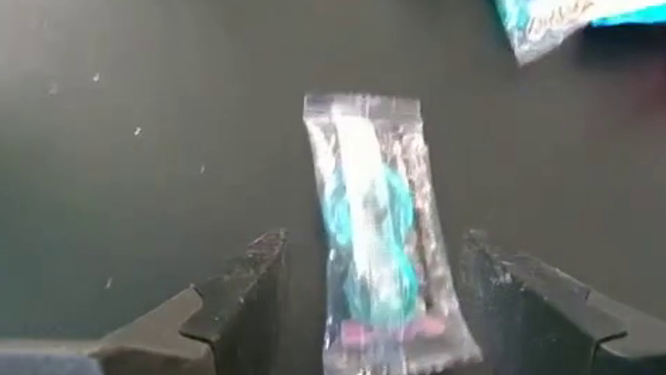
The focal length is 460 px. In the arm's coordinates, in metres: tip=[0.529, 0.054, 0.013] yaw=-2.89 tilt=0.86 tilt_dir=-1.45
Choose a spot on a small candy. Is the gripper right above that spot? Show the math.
Small candy: at (372, 235)
Where the gripper would land: (371, 269)
Gap right in the image ~ 0.000 m
Gap up in the image ~ 0.009 m
Image right, in the arm's axes = (cos(yaw), sin(yaw)) = (cos(-2.89), sin(-2.89)) = (-0.969, -0.249)
Image up, in the arm's axes = (-sin(yaw), cos(yaw)) = (0.249, -0.969)
Move = gap right * image right + gap up * image up = 0.000 * (-0.969, -0.249) + 0.009 * (0.249, -0.969) = (0.002, -0.009) m
Goal = tip + move = (0.529, 0.054) + (0.002, -0.009) = (0.531, 0.045) m
Length of the move = sqrt(0.002**2 + (-0.009)**2) = 0.009 m
Lined up (within 0.02 m)? 0.009 < 0.02, so yes
